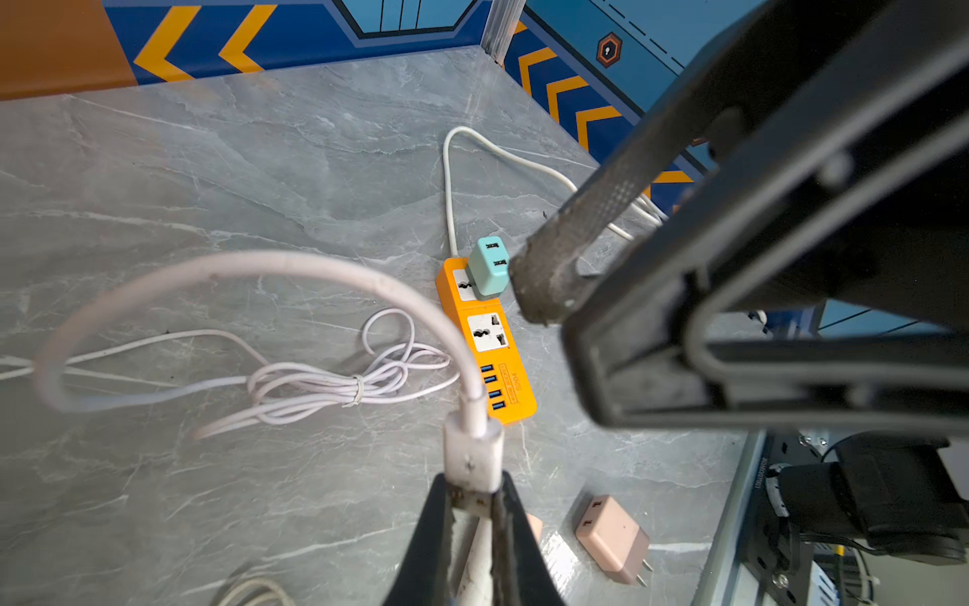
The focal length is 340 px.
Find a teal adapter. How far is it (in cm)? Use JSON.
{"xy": [488, 265], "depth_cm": 30.0}
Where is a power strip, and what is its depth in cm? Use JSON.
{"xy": [485, 336], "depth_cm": 31.5}
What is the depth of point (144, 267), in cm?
27.5
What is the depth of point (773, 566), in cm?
32.7
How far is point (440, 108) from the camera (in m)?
0.52
